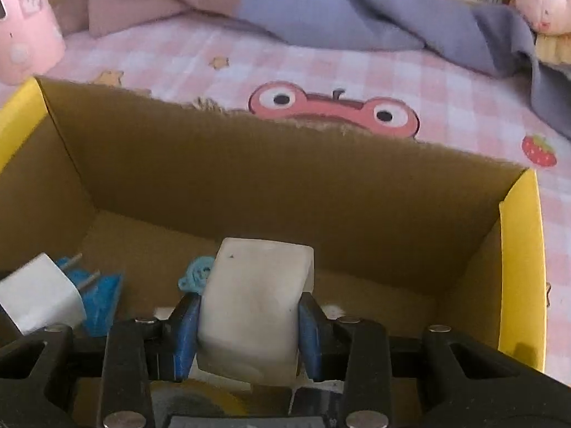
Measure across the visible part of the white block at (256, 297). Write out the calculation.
True size ≈ 5.0 cm
Endpoints: (240, 381), (267, 241)
Size in pixels = √((267 − 240)² + (381 − 241)²) = 143 px
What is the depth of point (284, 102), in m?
0.34
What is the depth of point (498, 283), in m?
0.14
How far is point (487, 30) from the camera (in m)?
0.35
